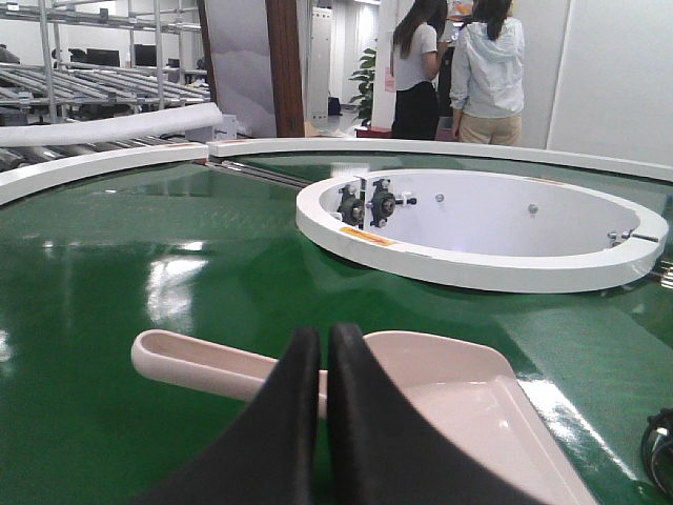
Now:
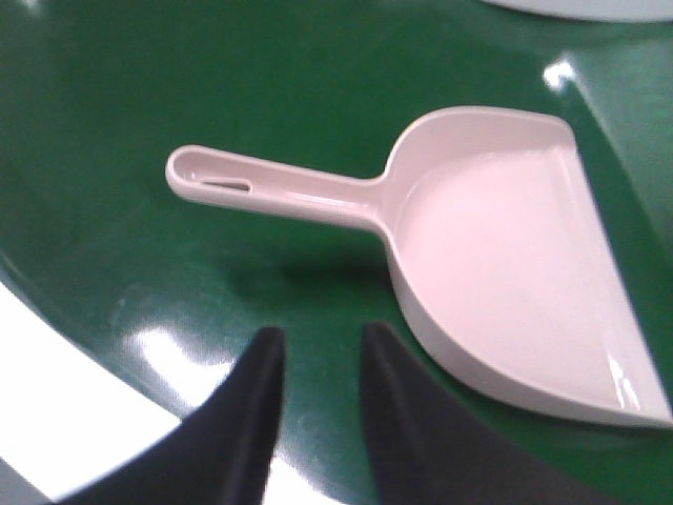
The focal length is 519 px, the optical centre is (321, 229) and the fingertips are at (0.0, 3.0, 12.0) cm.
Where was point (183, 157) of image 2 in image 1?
[149, 337]
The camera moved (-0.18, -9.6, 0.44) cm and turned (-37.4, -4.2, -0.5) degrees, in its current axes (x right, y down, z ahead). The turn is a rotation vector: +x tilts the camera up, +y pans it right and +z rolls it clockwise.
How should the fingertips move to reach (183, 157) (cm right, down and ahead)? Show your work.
Match in image 1: (149, 337)
Lens distortion: small
With the camera's turn undone = (149, 337) rotated by (37.4, 4.2, 0.5) degrees = (179, -20)
Shift in y = -20 − 157 = -177 px
Pixels from centre = -20 − 229 = -249 px
Depth = (focal length × move down − pixels from centre × move ahead) / shift = (519 × (-9.6) − (-249) × 0.44) / (-177) = (-4982.4 − (-109.56)) / (-177) = -4872.84 / (-177) = 27.5 cm
Right of the camera = (x − centre x) × depth / focal length = (183 − 321) × 27.5 / 519 = -7.3 cm
Down from the camera = (y − centre y) × depth / focal length = (157 − 229) × 27.5 / 519 = -3.8 cm
From the fingertips = (right, down, depth) − fingertips = (-7.3, -3.8, 27.5) − (0.0, 3.0, 12.0) = (-7.3, -6.8, 15.5) cm
If I closed now, would that point be between the fingertips? no
